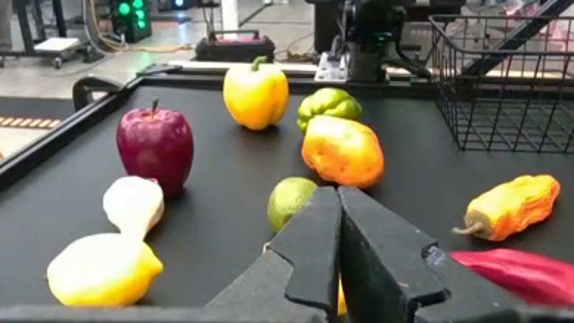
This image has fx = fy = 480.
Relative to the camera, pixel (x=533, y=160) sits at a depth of 55.3 cm.
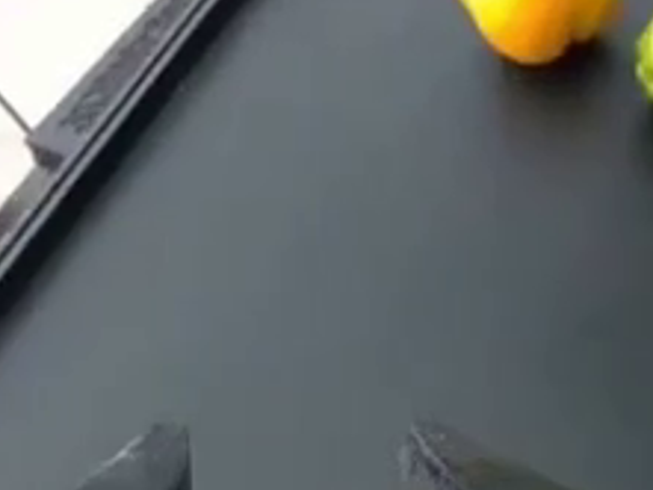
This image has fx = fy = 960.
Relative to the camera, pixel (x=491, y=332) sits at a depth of 43.5 cm.
